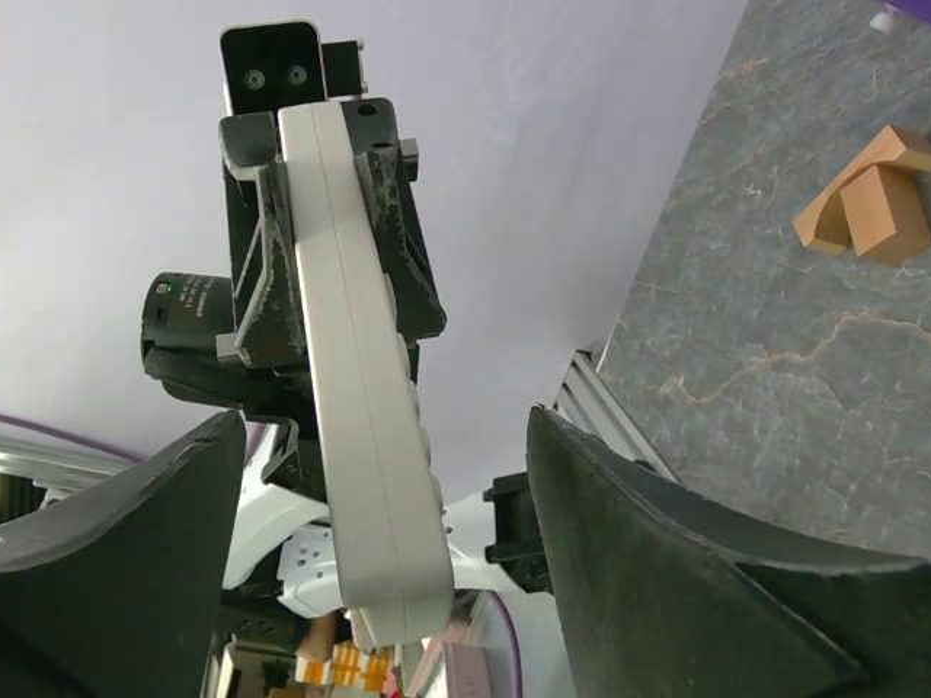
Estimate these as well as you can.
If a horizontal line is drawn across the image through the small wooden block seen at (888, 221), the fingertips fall below it.
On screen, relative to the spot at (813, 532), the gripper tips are higher.
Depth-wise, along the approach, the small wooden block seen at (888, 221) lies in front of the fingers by 18.8 centimetres.
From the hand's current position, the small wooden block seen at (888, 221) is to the right.
